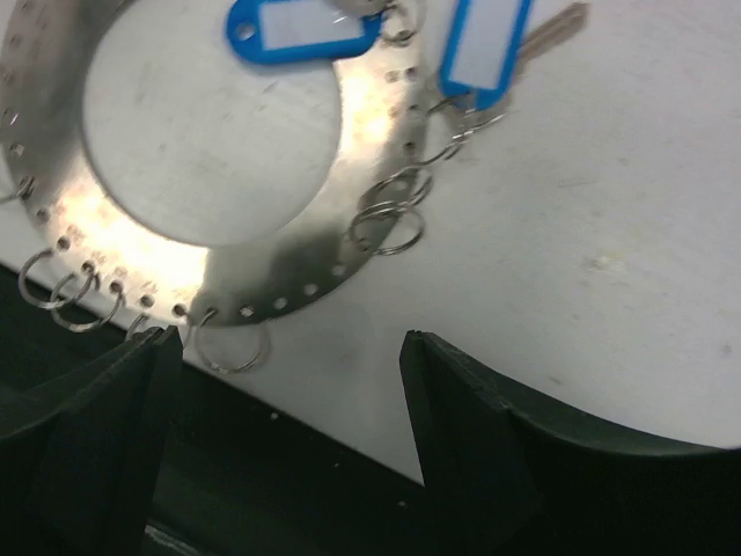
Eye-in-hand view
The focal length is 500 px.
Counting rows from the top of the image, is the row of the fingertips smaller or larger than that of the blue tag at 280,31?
larger

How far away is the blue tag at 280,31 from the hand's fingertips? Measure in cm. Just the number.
9.6

